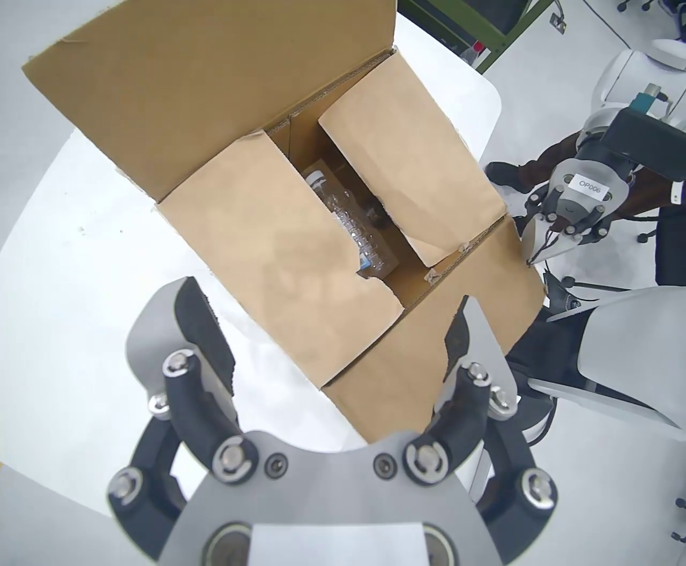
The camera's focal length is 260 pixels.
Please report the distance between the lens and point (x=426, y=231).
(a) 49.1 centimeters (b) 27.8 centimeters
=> b
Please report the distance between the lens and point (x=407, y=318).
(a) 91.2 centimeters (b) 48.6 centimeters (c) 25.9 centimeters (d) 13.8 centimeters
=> c
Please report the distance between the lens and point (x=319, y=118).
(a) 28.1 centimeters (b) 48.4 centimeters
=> a
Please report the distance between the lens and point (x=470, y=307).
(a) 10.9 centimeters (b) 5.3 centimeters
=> a
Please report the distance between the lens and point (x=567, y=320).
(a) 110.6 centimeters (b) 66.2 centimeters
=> b
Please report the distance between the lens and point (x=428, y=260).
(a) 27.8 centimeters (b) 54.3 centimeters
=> a
